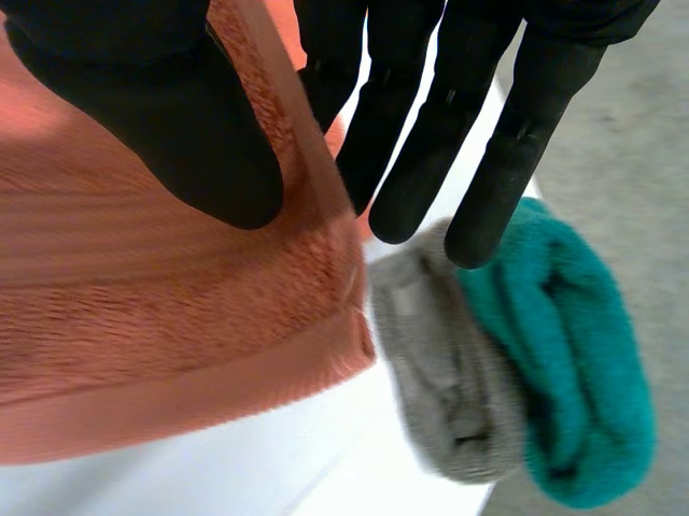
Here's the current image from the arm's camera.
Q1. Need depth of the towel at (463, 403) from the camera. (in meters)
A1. The distance between the lens and the towel at (463, 403) is 0.273 m.

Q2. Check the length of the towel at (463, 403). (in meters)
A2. The longest measurement of the towel at (463, 403) is around 0.158 m.

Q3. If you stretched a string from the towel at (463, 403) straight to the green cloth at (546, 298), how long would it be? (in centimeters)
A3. The distance from the towel at (463, 403) to the green cloth at (546, 298) is 10.0 cm.

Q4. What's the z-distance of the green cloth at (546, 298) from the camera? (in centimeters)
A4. Looking through the camera, the green cloth at (546, 298) is about 21.1 cm away.

